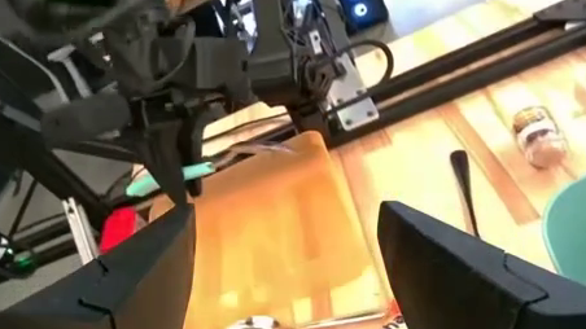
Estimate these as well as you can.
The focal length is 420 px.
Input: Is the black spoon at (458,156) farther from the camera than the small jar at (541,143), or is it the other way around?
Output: The black spoon.
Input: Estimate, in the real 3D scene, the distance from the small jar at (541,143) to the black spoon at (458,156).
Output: Approximately 8.9 cm.
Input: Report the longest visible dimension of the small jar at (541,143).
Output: Approximately 6.3 cm.
